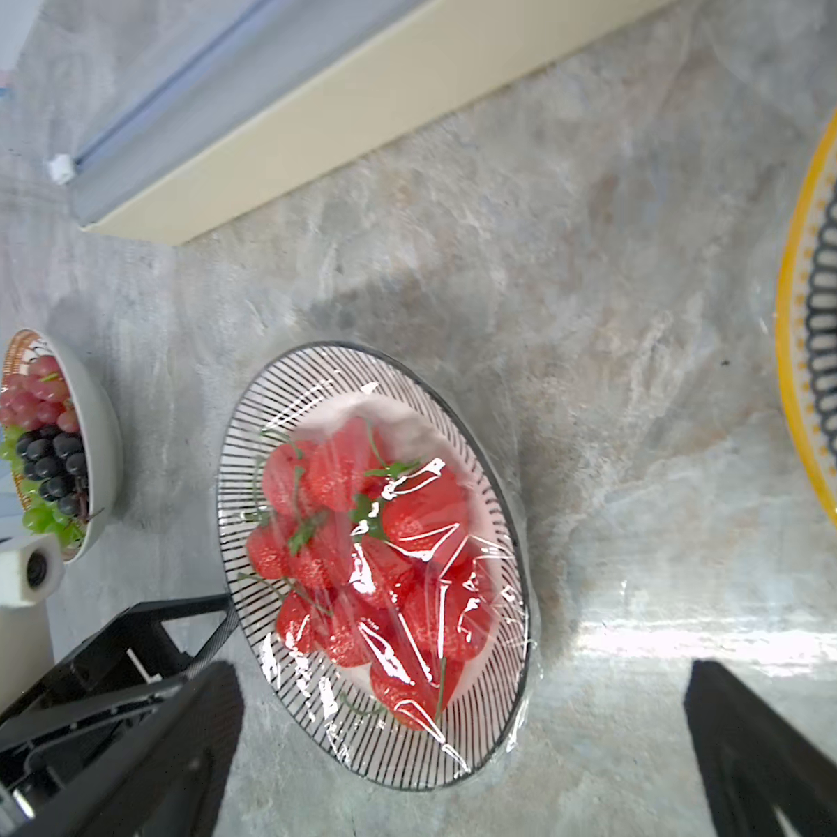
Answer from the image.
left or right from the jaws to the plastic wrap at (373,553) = left
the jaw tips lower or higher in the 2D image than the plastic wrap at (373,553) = lower
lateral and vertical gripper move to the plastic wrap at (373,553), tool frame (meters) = left by 0.047 and down by 0.060
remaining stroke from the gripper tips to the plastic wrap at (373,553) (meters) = 0.105
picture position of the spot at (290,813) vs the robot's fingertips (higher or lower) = lower
